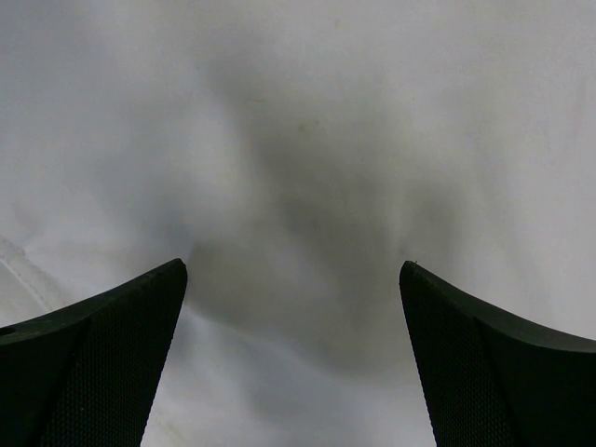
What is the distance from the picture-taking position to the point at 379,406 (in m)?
0.187

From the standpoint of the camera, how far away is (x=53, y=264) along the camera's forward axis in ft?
0.501

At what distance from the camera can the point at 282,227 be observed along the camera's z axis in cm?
15.2

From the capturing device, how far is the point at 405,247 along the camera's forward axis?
0.157 metres

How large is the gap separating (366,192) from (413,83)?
4.4 centimetres

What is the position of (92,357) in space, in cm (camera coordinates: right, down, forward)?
(-5.0, 3.2, 8.4)

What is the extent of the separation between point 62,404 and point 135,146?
0.306 ft

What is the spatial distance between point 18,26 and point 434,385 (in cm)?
17.9

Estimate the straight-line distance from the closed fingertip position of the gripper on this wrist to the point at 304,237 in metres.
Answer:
0.014

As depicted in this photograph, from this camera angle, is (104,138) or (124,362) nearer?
(124,362)

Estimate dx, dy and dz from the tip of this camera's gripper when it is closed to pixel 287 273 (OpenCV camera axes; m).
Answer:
(-0.002, 0.004, 0.010)

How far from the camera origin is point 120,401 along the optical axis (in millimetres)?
97

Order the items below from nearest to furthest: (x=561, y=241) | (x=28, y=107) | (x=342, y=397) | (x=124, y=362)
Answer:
(x=124, y=362)
(x=28, y=107)
(x=561, y=241)
(x=342, y=397)

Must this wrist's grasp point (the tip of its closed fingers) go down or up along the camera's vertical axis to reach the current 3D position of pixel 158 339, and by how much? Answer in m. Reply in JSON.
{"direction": "down", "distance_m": 0.020}

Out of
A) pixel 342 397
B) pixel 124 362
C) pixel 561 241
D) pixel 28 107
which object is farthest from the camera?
pixel 342 397

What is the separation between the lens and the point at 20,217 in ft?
0.477

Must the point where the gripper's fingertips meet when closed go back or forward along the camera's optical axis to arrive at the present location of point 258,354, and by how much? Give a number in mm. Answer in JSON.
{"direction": "forward", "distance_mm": 23}

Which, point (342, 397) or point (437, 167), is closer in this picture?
point (437, 167)

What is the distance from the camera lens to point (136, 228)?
5.87 inches

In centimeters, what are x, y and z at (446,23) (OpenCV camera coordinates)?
(5.0, -7.0, 12.9)

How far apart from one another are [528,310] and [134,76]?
19.6cm

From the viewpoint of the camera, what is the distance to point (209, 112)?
13.5 centimetres

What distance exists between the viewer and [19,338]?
2.74 inches

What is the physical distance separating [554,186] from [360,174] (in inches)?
3.25

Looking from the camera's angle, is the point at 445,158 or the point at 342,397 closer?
the point at 445,158

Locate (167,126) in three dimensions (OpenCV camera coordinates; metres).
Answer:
(-0.052, -0.035, 0.136)

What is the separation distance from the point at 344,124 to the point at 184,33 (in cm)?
6.5
